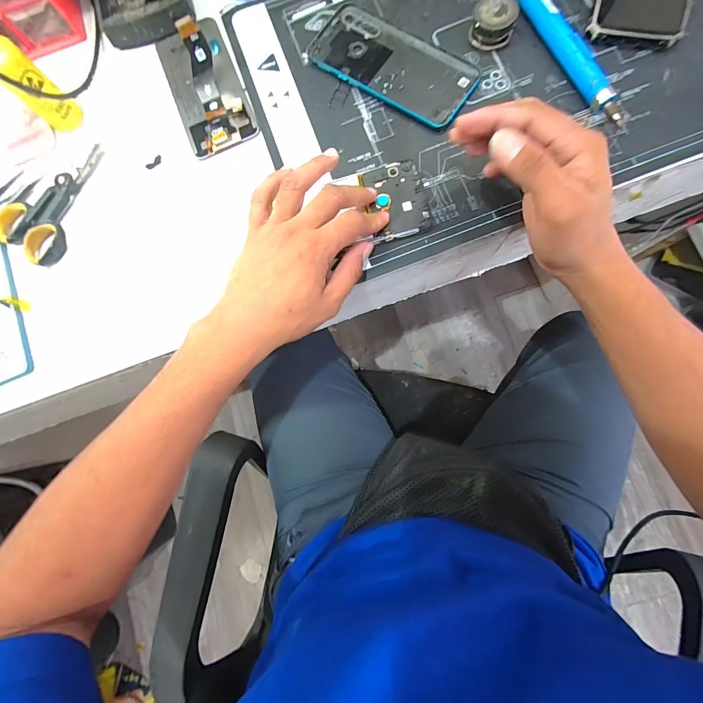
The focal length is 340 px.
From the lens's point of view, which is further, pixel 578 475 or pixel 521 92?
pixel 578 475

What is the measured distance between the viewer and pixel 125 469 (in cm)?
22.9

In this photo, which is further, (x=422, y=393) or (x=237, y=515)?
(x=237, y=515)

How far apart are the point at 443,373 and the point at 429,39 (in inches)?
32.60

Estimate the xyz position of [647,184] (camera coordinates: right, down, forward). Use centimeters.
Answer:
(28.0, -15.8, 32.3)

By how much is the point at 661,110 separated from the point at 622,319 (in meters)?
0.217

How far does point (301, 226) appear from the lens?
253 mm

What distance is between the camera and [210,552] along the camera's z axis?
398mm

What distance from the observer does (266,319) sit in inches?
9.99

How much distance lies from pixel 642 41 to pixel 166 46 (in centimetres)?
47.9

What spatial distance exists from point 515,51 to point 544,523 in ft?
1.470

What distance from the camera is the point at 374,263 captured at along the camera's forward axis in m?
0.313

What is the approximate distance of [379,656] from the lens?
0.178 metres

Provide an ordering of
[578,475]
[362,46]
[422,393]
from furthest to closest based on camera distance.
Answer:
[422,393]
[578,475]
[362,46]

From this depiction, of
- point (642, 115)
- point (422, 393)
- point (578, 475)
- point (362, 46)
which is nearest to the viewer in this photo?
point (642, 115)

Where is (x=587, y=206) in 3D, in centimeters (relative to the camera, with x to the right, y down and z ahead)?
(15.6, -9.6, 22.5)

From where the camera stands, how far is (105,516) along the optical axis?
224 millimetres

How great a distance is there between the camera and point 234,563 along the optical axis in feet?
3.298

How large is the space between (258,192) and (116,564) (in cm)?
28.7

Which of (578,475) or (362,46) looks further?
(578,475)

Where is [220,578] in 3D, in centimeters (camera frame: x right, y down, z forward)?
(-37.2, 64.7, 98.0)

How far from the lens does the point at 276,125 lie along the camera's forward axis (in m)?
0.342

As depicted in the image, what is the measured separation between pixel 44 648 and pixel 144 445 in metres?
0.115
